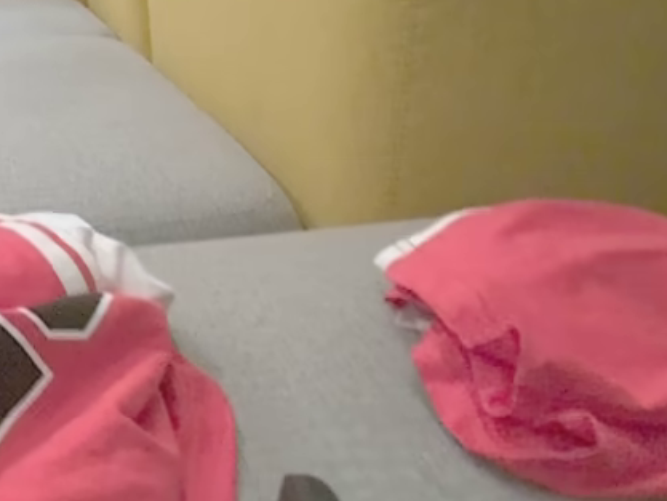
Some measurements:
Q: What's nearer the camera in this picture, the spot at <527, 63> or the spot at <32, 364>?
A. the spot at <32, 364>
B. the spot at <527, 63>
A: A
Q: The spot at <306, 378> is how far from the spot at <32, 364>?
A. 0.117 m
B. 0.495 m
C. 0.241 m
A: A
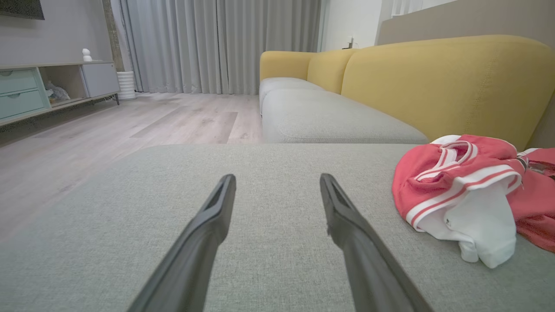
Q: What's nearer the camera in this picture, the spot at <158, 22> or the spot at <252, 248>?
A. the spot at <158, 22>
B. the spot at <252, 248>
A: B
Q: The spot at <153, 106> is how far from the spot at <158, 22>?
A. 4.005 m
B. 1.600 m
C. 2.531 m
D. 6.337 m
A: B
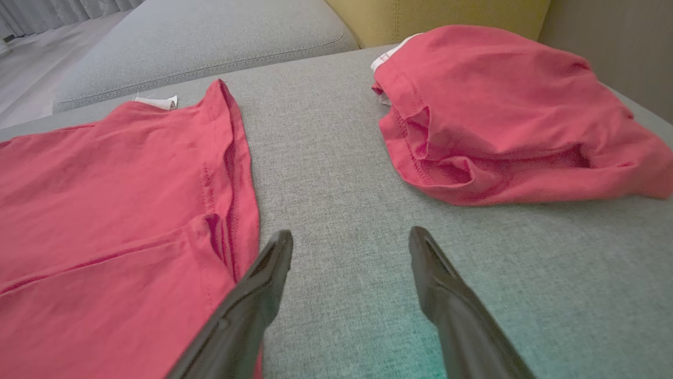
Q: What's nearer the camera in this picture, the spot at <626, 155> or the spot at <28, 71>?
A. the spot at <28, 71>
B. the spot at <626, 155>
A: B
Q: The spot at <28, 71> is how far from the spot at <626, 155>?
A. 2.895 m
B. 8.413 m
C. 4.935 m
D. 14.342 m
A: A
